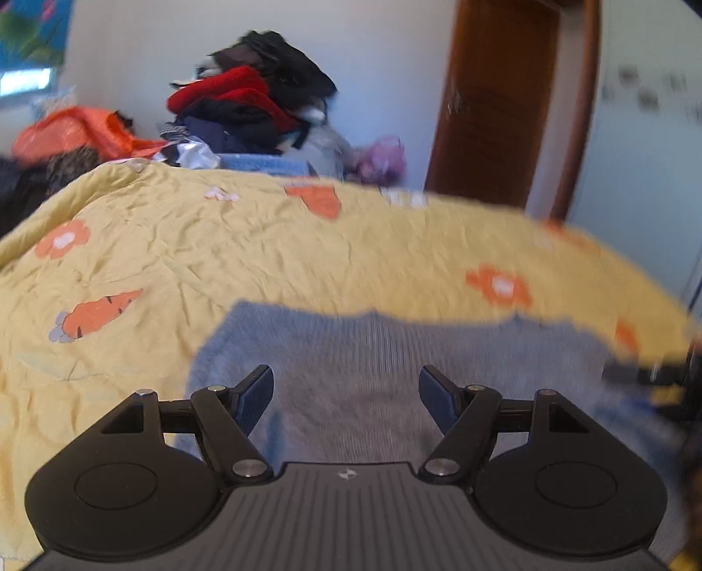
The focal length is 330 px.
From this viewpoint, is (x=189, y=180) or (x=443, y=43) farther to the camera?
(x=443, y=43)

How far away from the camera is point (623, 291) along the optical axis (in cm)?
43.7

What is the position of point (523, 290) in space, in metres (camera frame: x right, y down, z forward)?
(0.227, -0.003, 0.379)

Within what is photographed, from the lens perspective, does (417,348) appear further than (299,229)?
No

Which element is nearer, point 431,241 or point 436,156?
point 431,241

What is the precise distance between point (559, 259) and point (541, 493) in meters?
0.58

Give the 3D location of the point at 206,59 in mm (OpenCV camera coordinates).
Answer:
(-828, -1389, 1458)

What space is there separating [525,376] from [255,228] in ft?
1.15

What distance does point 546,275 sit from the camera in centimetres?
43.2

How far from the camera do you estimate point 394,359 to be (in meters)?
0.24

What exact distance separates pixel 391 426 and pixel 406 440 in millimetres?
13

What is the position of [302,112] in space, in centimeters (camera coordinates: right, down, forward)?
(-24.2, -101.0, 163.2)

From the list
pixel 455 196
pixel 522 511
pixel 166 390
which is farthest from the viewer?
pixel 455 196

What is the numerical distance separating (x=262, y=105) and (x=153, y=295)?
1.50 m

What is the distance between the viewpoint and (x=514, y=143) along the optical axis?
209.7 cm

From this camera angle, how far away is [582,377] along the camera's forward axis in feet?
0.78

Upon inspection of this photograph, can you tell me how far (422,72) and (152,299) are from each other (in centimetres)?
234.4

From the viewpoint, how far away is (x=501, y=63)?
1.77m

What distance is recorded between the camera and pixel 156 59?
1.68 m

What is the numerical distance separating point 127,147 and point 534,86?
2637 millimetres

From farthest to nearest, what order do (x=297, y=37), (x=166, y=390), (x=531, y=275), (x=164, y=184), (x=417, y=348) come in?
(x=297, y=37) > (x=164, y=184) > (x=531, y=275) > (x=417, y=348) > (x=166, y=390)

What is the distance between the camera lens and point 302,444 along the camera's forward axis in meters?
0.17

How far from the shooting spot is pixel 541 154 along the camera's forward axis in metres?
2.13
